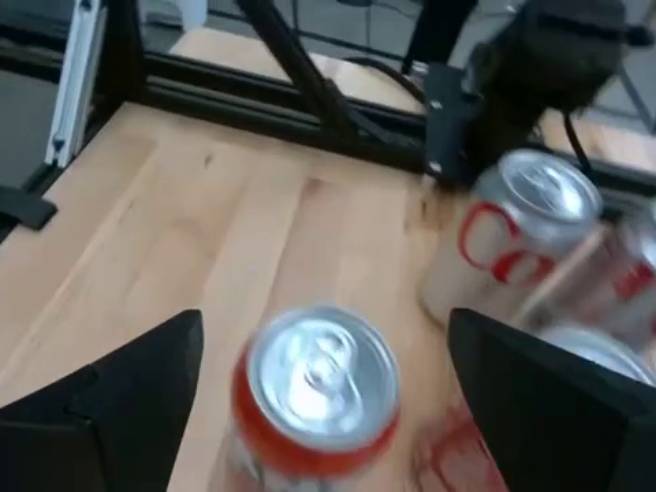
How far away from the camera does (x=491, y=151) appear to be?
0.412 m

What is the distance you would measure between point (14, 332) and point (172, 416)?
0.243 metres

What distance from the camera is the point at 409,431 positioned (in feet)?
0.895

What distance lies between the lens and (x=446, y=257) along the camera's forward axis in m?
0.301

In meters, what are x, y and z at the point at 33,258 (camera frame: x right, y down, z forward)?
(-0.208, 0.009, 0.294)

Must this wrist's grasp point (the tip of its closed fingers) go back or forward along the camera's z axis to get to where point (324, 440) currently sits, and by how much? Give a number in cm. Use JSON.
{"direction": "forward", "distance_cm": 3.2}

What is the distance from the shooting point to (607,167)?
1.586 ft

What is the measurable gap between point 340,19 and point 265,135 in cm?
248.2

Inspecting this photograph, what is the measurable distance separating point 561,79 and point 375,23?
2.573 meters

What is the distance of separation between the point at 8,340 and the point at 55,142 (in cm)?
18.0

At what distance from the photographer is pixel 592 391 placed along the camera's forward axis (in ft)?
0.221

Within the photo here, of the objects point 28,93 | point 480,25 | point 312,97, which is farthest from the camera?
point 28,93

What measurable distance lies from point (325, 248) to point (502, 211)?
0.472 ft

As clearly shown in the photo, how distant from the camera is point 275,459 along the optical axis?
147mm

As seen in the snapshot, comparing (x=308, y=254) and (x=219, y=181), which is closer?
(x=308, y=254)

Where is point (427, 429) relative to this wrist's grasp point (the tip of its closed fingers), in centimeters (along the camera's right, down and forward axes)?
(5.4, 8.4, 14.3)

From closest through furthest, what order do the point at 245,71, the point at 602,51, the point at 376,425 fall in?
1. the point at 376,425
2. the point at 602,51
3. the point at 245,71

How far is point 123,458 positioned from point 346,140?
38.7 centimetres

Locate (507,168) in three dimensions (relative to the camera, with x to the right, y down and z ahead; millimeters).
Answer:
(98, -43, 254)

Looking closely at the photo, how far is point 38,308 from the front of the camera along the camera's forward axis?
0.895ft

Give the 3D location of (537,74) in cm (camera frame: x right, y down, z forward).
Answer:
(15.5, -12.7, 34.4)

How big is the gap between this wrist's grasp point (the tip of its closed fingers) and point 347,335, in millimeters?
58

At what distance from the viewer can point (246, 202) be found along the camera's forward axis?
369mm

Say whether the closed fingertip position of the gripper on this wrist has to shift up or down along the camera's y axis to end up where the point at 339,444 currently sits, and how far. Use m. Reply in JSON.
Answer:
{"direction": "down", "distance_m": 0.044}

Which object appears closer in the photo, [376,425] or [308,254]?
[376,425]

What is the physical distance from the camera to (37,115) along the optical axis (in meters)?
1.612

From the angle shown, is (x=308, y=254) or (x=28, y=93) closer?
(x=308, y=254)
